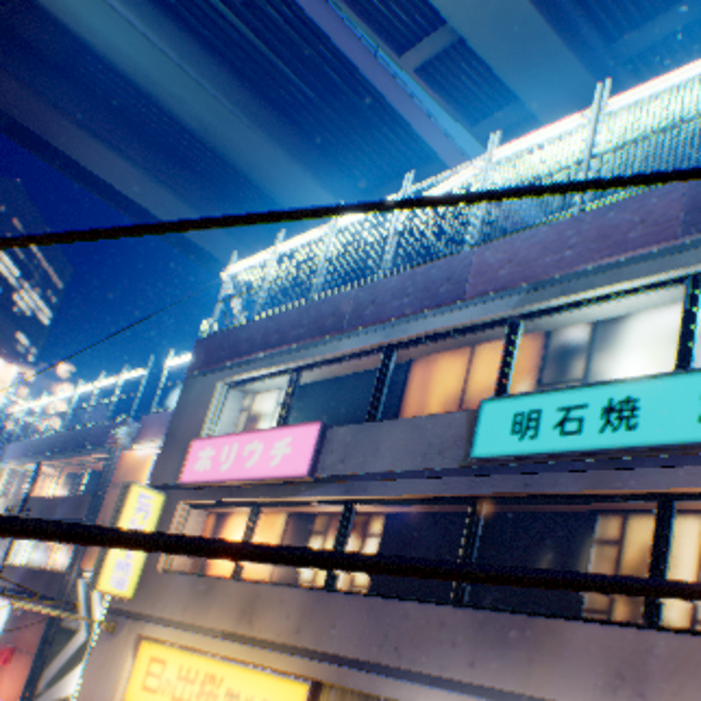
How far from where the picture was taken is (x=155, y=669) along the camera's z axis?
43.8ft

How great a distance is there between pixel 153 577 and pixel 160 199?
23523 millimetres

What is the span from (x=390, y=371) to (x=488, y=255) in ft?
9.52

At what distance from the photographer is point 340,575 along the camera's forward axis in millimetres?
11623

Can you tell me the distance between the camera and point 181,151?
34.1 metres

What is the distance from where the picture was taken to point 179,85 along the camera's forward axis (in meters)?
28.1

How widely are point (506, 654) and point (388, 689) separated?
6.39 feet

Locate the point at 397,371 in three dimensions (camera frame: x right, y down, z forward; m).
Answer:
(0.91, 0.48, 13.32)

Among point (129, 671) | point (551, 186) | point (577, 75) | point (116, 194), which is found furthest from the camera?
point (116, 194)

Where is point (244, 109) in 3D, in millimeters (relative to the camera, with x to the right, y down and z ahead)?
(-3881, -8688, 28938)

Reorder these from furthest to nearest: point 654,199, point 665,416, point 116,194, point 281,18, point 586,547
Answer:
point 116,194 → point 281,18 → point 654,199 → point 586,547 → point 665,416

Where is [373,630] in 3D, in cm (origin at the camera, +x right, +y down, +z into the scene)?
(33, 413, 967)

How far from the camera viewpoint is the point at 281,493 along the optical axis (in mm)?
12940

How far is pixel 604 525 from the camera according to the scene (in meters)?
8.62

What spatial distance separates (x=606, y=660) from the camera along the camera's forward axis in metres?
7.08

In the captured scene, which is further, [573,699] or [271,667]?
[271,667]

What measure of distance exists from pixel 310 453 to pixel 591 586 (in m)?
11.5

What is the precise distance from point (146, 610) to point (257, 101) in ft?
69.3

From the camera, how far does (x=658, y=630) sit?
6971mm

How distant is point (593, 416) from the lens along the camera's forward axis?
877 centimetres

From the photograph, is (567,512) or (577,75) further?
(577,75)

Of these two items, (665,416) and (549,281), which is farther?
(549,281)

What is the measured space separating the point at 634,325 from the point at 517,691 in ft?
17.5
